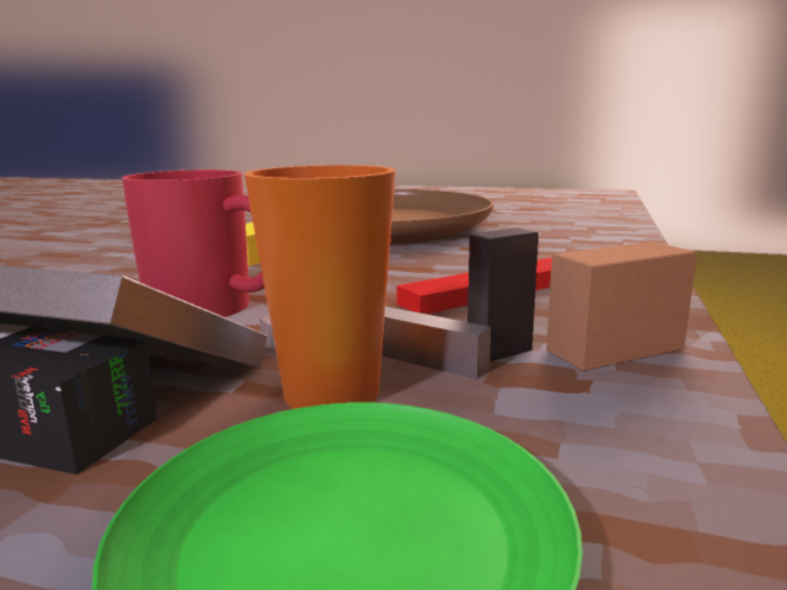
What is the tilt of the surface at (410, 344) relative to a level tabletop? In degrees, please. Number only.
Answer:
90
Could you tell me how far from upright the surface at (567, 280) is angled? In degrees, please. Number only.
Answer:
0
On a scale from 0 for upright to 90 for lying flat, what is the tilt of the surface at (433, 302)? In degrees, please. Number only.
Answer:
0
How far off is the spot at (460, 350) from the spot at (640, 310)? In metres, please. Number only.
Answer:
0.10
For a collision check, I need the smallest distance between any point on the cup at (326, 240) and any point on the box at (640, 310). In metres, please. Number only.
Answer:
0.10
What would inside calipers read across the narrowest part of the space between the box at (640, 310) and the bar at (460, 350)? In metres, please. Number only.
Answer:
0.04
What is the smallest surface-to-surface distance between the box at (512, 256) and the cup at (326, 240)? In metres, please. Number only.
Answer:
0.06
